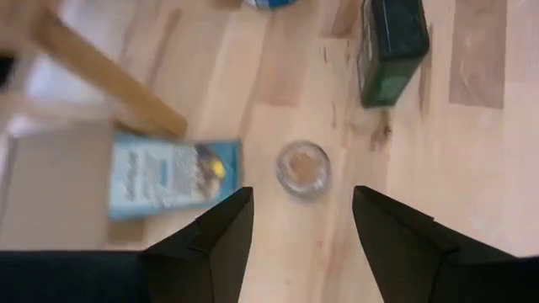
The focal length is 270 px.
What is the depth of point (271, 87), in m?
0.278
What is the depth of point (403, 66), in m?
0.190
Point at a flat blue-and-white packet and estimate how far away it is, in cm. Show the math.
Pixel: (173, 178)
Edges: (109, 175), (239, 183)
Apparent size = √((239 − 109)² + (183 − 175)²) = 130 px
Real size ≈ 10.5 cm
Distance from the camera = focal length × real size / apparent size = 270 × 10.5 / 130 = 21.8 cm
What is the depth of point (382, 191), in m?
0.233
